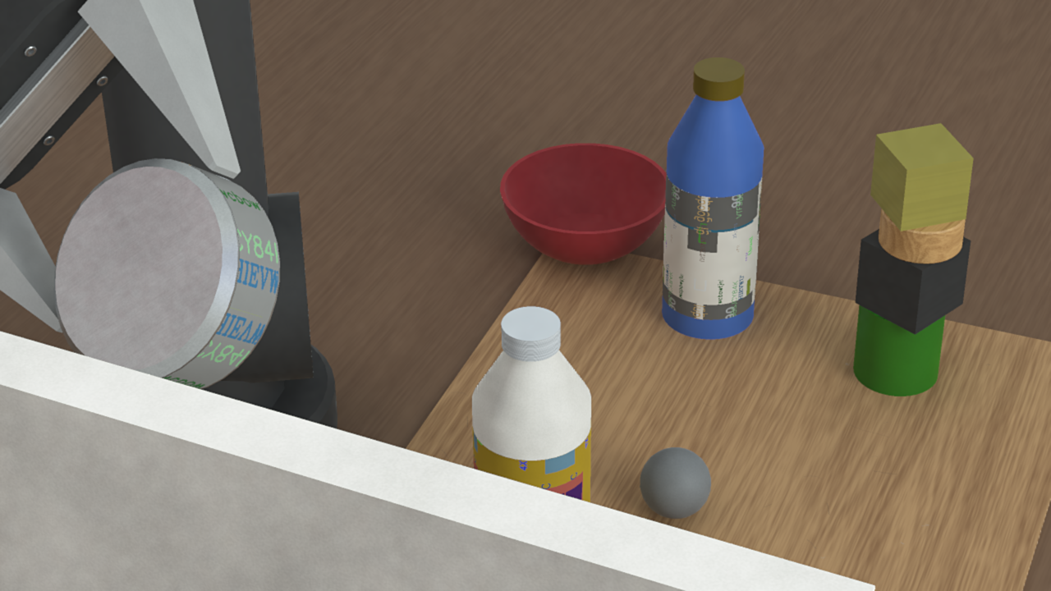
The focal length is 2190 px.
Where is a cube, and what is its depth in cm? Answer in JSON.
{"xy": [909, 285], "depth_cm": 126.6}
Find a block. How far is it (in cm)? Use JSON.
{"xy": [921, 176], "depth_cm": 123.0}
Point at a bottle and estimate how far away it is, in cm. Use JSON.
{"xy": [713, 208], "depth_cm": 131.4}
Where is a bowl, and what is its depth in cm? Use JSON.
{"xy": [585, 201], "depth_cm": 148.3}
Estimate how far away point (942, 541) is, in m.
1.211
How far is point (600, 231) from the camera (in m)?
1.390
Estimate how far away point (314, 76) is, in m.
1.655
